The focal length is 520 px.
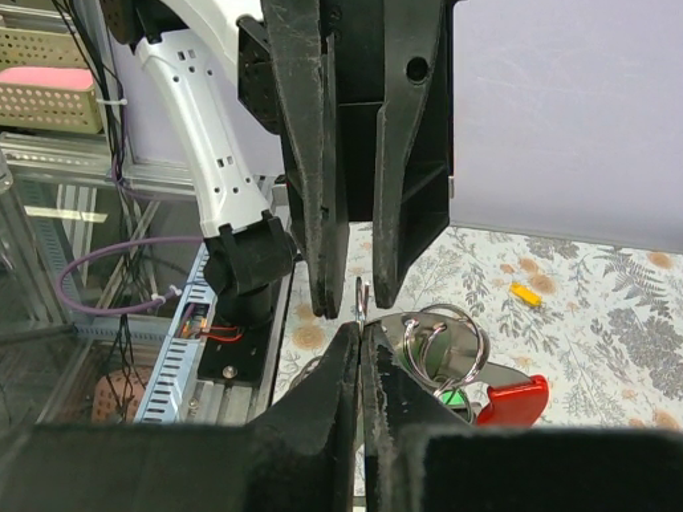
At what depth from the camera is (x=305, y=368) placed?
22.83 inches

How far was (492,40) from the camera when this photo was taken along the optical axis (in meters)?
0.705

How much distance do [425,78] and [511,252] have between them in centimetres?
66.2

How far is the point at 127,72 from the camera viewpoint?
29.88 inches

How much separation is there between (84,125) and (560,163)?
2.582 ft

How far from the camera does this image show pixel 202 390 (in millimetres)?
560

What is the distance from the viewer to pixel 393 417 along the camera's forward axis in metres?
0.081

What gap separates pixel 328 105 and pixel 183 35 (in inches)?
14.70

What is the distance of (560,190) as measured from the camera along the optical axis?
0.853 metres

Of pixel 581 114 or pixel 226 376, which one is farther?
pixel 581 114

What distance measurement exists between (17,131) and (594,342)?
0.965 m

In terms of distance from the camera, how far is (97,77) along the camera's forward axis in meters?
0.749

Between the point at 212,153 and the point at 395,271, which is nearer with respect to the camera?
the point at 395,271

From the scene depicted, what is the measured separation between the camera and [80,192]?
801mm

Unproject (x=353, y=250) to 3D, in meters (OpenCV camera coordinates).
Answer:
(0.018, -0.008, 0.756)

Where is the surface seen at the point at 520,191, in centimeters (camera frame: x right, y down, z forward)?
(30.1, -10.8, 86.0)

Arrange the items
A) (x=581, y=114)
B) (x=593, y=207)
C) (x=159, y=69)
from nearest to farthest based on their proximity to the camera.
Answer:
(x=159, y=69) < (x=581, y=114) < (x=593, y=207)

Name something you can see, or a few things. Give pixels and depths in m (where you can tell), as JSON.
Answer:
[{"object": "keyring", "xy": [361, 301]}, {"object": "red tag", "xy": [515, 399], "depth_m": 0.167}, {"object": "green tag", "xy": [455, 401]}]
